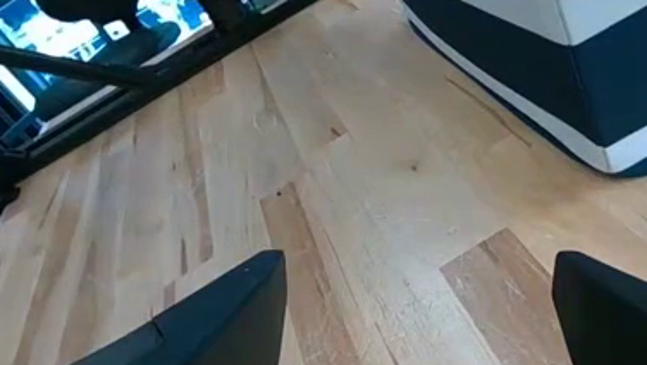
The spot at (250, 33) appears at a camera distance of 74.5 centimetres.
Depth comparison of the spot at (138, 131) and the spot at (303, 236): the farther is the spot at (138, 131).
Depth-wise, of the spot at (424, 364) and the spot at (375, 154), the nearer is the spot at (424, 364).
